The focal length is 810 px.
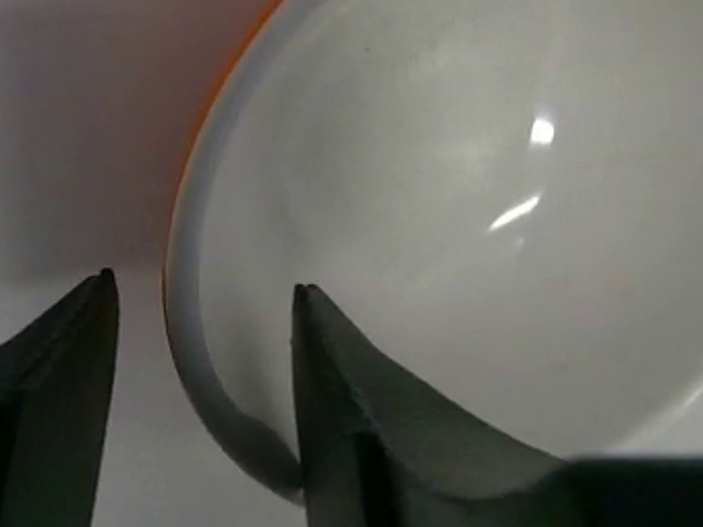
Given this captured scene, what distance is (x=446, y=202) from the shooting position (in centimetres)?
18.1

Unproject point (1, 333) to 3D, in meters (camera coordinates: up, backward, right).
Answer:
(-0.015, -0.163, -0.073)

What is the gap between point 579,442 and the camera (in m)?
0.167

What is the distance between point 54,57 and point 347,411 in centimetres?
8.9

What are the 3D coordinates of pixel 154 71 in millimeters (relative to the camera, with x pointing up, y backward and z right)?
(36, -148, -37)

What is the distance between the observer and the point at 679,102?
0.158m

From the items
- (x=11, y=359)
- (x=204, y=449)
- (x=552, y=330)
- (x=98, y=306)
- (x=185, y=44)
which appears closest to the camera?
(x=11, y=359)

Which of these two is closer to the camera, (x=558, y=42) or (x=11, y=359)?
(x=11, y=359)

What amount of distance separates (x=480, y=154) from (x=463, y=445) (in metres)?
0.108

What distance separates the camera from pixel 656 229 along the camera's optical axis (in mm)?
167

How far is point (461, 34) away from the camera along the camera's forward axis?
0.541ft

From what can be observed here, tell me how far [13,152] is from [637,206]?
12.2 centimetres

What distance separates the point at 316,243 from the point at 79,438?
74mm

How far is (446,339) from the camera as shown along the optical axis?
7.09 inches

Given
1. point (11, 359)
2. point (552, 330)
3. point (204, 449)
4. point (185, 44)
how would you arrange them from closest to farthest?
point (11, 359)
point (185, 44)
point (552, 330)
point (204, 449)

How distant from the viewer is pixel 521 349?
0.176 m

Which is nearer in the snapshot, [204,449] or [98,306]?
[98,306]

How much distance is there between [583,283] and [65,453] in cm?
11.2

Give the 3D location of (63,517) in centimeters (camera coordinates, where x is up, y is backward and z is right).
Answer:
(-3.3, -10.4, -3.7)

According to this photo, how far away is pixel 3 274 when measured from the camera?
0.514 ft

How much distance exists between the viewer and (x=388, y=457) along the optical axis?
7.4cm

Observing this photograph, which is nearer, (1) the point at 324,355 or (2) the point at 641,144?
(1) the point at 324,355

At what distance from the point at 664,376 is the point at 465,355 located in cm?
3.8
